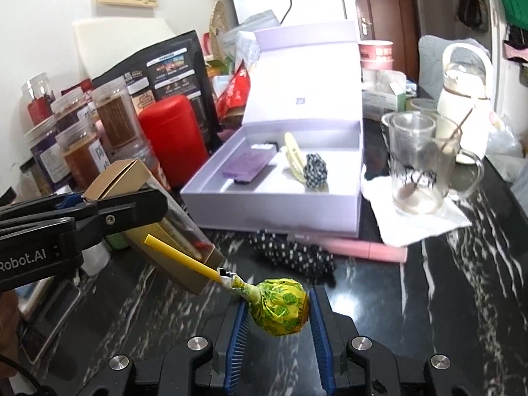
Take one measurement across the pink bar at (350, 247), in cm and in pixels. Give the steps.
Actual size ~ 12.8 cm
Endpoints: (287, 238), (407, 256)
Apparent size = sqrt((407 - 287)**2 + (256 - 238)**2) = 121 px
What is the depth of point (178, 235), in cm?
17.0
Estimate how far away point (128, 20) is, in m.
0.452
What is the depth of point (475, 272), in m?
0.215
